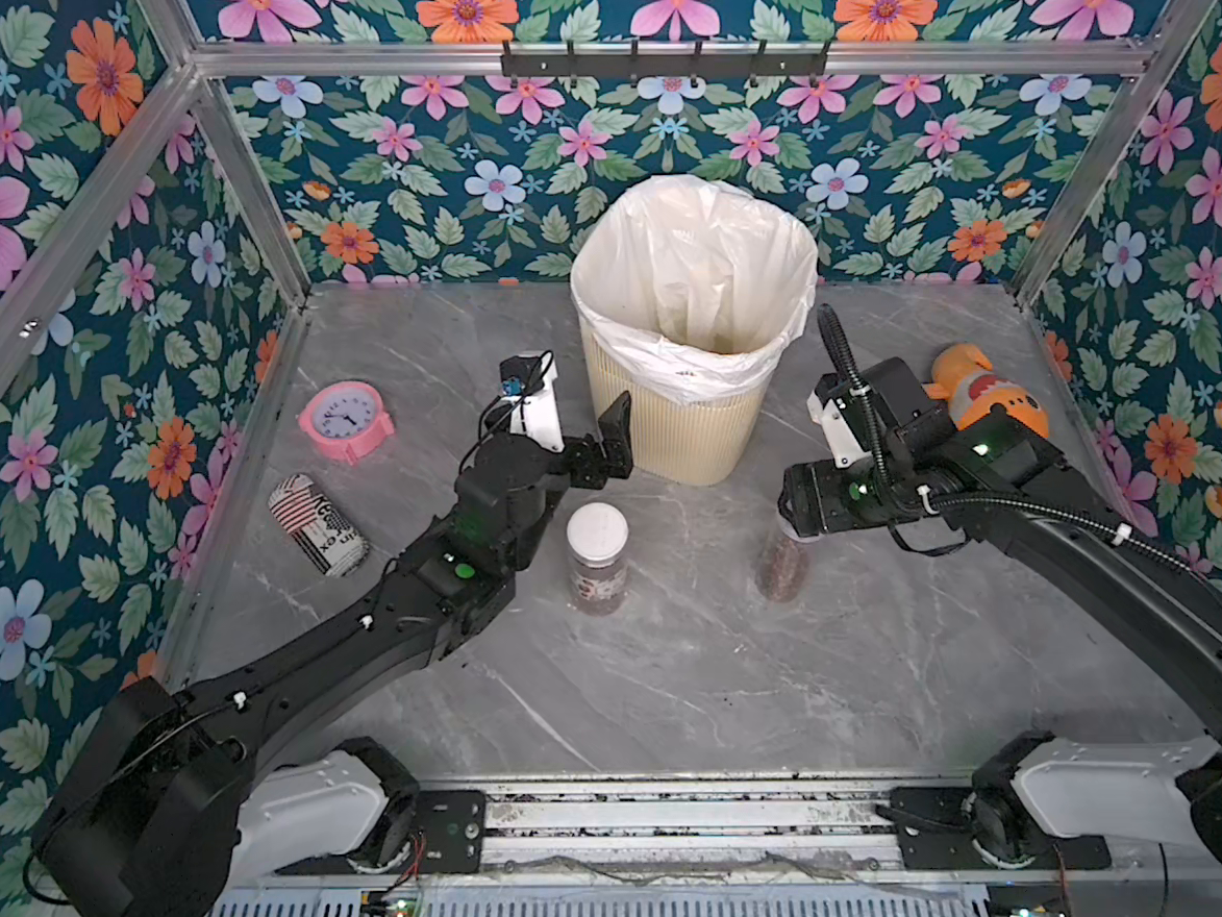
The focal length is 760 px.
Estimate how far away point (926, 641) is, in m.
0.876
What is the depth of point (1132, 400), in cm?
102.5
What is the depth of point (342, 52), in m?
0.955
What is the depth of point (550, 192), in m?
1.127
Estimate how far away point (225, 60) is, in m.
0.928
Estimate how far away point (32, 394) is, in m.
0.734
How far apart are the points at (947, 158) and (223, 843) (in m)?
1.103
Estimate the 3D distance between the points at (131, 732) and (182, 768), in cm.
5.1
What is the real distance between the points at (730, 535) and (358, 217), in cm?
72.1
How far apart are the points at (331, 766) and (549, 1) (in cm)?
82.3
